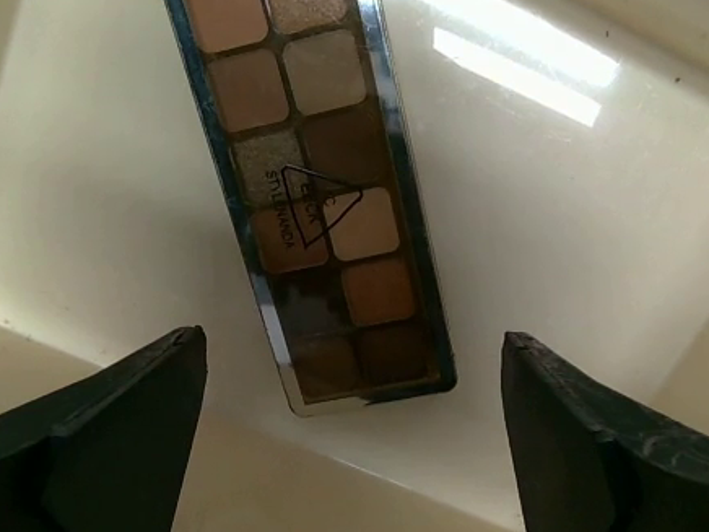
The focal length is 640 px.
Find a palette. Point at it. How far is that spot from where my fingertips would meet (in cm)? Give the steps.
Where the fingertips would meet: at (350, 343), depth ≈ 14.9 cm
Palette: at (275, 17), depth ≈ 15.9 cm
Forward = object depth - fingertip depth = 15.9 - 14.9 = 1.0 cm
Right of the fingertips ≈ -1.9 cm
Down from the fingertips ≈ -8.0 cm
Distance = sqrt(forward^2 + right^2 + down^2) = sqrt(1.0^2 + (-1.9)^2 + (-8.0)^2) = 8.3 cm
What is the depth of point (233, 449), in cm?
19.7
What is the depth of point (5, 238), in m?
0.188
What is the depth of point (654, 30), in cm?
15.6
